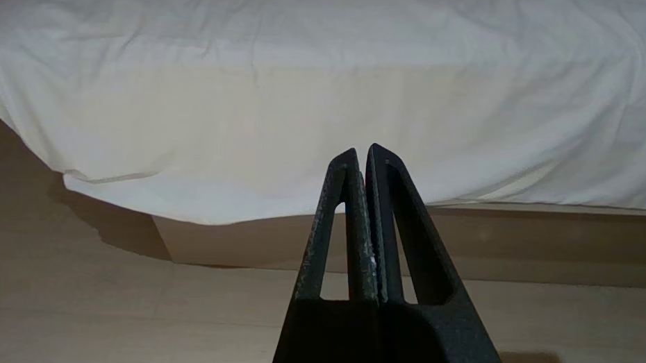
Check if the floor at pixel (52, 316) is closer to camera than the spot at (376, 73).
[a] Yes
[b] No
b
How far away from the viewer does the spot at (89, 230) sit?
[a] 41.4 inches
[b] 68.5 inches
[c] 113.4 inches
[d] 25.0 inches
a
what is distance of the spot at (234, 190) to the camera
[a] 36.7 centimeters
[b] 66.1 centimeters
b
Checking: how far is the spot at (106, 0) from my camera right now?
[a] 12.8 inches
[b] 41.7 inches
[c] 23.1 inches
c
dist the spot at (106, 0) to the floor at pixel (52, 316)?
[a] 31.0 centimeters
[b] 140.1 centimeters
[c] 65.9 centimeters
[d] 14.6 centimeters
c
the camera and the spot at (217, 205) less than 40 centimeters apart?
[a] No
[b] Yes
a
